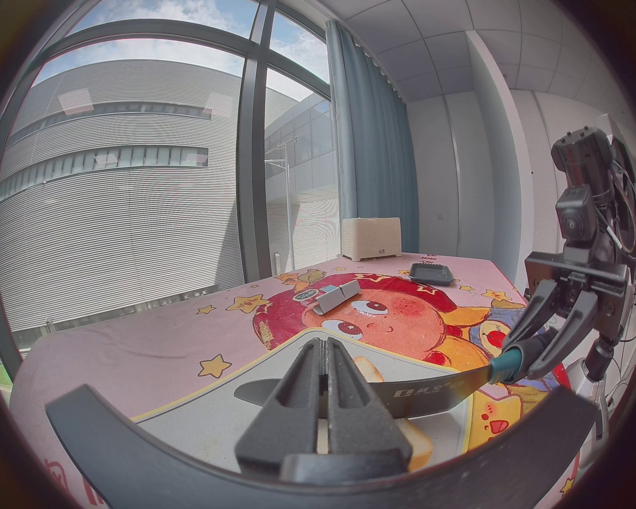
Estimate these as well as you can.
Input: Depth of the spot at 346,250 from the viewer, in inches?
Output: about 27.3 inches
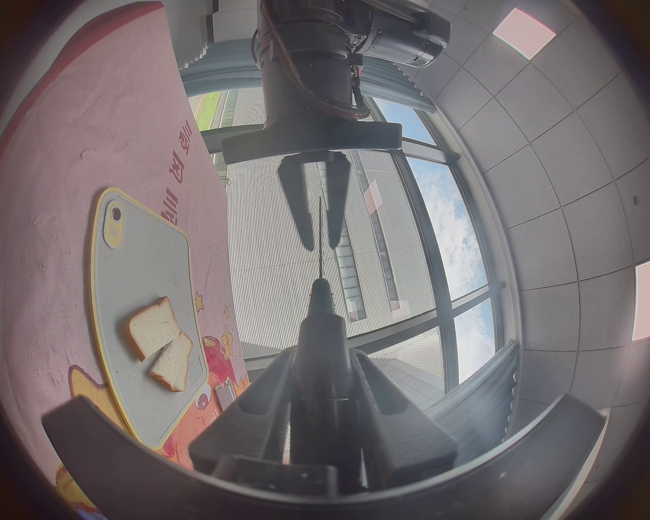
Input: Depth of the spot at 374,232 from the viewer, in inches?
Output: about 46.8 inches
